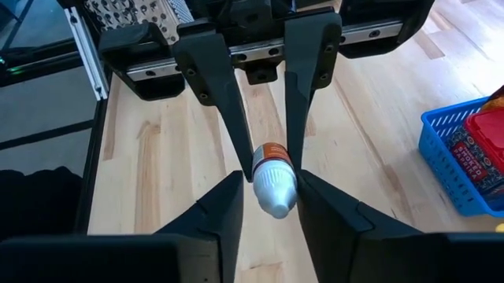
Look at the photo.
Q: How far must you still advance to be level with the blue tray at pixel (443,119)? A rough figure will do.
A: Roughly 17 centimeters.
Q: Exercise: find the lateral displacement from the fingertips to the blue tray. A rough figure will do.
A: Right by 20 centimeters.
